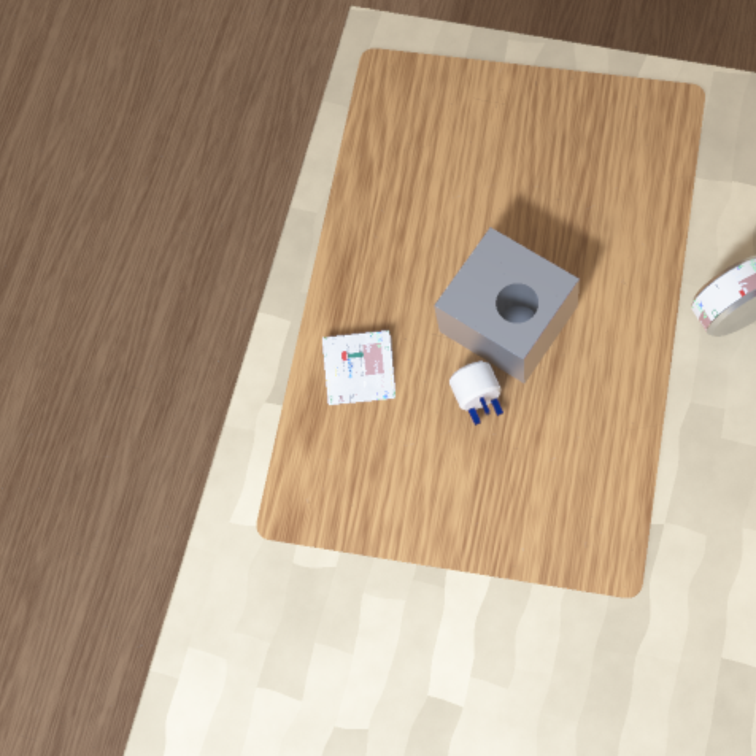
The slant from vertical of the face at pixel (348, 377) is 75 deg.
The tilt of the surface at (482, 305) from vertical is 90 deg.
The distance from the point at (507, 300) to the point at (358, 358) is 148 millimeters.
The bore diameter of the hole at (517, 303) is 38 millimeters.
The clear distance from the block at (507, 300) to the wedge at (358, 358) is 46 millimeters.
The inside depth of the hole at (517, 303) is 53 millimeters.
